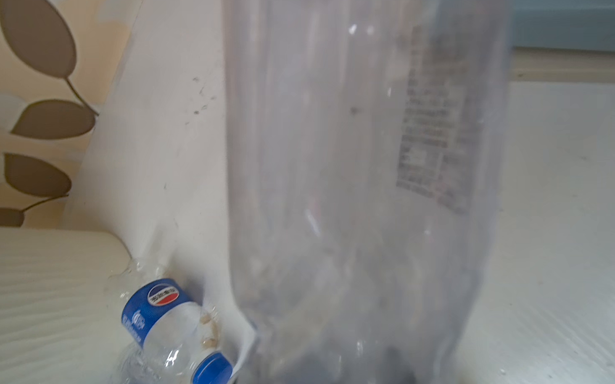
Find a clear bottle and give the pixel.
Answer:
(361,178)

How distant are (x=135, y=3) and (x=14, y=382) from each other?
0.453 metres

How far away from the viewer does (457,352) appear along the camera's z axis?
0.562 feet

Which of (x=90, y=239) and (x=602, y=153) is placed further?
(x=90, y=239)

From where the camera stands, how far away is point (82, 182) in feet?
1.643

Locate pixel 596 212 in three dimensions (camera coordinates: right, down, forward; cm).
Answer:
(15.6, 1.1, 14.4)

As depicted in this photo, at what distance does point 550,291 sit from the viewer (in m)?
0.150

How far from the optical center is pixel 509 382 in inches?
6.14

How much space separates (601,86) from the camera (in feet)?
0.486

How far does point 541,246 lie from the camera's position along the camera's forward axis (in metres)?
0.155

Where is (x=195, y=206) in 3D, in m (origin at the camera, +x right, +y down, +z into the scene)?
(-0.126, 0.017, 0.326)

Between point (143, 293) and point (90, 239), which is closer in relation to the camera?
point (143, 293)

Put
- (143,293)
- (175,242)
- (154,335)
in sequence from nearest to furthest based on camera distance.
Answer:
(154,335), (143,293), (175,242)

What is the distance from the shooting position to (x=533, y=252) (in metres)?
0.157

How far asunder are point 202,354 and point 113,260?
0.646 feet

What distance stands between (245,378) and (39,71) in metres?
0.533

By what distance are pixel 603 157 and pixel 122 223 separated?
0.498 m

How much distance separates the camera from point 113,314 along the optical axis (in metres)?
0.337
